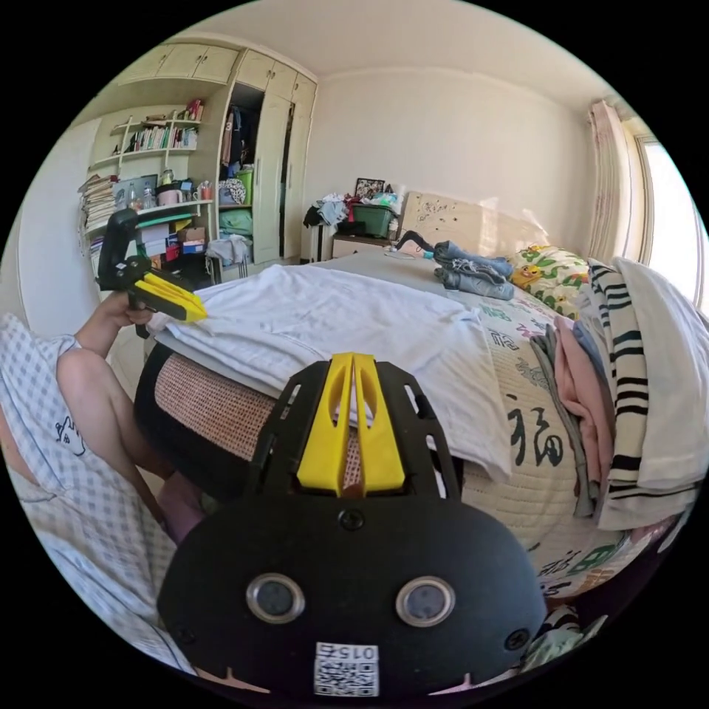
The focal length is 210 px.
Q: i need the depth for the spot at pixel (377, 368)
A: 10.6 centimeters.
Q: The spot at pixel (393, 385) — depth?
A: 9.5 centimeters.
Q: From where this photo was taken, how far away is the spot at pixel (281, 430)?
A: 7.4 centimeters.
